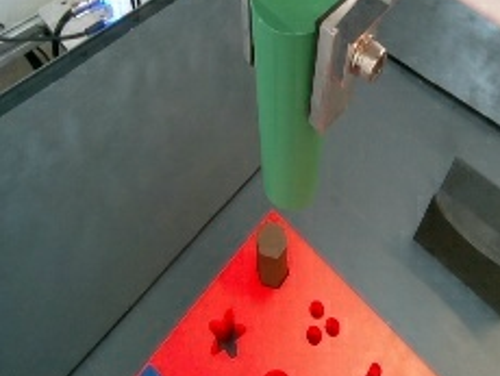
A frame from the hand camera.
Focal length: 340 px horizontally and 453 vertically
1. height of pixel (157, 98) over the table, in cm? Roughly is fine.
11 cm
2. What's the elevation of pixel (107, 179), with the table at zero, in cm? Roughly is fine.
9 cm
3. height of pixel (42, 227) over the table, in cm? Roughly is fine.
9 cm
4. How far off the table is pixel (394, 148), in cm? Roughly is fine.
0 cm
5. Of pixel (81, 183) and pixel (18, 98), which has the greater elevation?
pixel (18, 98)
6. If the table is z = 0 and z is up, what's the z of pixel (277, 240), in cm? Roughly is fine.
10 cm
